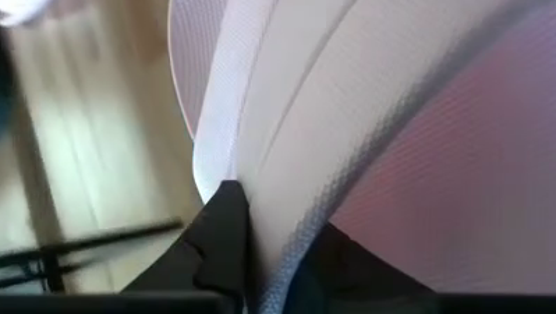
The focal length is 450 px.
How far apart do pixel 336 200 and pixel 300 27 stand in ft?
0.136

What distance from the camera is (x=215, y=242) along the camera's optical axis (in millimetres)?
73

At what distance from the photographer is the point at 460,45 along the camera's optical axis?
0.071 metres

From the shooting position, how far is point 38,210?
12.31 inches

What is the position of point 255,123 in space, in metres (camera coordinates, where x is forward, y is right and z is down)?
(0.103, -0.005, -0.008)

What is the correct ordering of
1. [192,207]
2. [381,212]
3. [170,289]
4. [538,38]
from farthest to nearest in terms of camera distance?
1. [192,207]
2. [381,212]
3. [538,38]
4. [170,289]

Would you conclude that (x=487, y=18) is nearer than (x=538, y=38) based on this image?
Yes

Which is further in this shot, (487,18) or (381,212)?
(381,212)

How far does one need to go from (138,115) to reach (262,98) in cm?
36.7

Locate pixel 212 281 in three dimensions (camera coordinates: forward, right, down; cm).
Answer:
(6.1, -0.9, 1.6)

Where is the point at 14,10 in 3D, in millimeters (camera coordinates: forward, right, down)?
(521, -333, -185)

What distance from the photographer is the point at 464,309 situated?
0.038 meters

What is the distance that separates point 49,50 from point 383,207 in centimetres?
50.2

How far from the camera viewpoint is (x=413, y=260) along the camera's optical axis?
0.481ft

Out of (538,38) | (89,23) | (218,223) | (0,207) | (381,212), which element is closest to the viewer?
(218,223)

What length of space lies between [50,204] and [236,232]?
54.0cm

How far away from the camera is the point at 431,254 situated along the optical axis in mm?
146

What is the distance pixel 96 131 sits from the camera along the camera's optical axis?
1.569 ft

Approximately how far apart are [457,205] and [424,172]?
0.014 metres

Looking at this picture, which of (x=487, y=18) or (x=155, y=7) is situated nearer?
(x=487, y=18)

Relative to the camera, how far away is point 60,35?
499 mm

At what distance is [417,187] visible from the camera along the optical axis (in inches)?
5.76

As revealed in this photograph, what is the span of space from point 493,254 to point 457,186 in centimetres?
2.2
